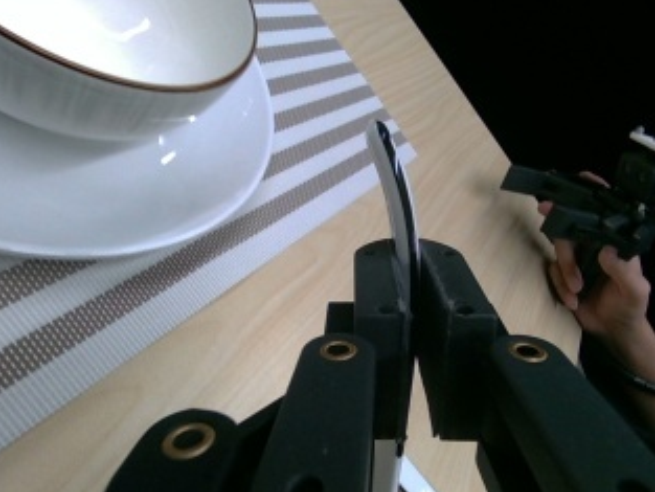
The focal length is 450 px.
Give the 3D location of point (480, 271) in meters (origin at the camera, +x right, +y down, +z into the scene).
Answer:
(0.122, 0.020, 0.354)

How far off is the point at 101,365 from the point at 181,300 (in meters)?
0.039

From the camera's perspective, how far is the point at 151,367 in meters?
0.175

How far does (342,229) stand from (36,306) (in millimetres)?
159

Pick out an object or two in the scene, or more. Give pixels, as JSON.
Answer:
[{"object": "thin handle", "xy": [394, 193]}]

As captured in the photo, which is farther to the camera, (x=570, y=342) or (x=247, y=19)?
(x=570, y=342)

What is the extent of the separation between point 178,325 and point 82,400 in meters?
0.043

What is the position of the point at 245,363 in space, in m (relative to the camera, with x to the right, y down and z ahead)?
(-0.035, 0.051, 0.199)

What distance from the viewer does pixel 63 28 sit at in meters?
0.195

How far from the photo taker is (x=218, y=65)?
185 mm

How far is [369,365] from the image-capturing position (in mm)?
66

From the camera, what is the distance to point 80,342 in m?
0.164

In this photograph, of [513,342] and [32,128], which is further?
[32,128]

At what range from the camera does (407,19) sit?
48.2 centimetres

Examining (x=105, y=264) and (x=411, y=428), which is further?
(x=411, y=428)

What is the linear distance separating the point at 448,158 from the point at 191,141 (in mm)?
255

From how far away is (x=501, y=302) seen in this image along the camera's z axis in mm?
354

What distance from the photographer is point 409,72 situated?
0.428 m
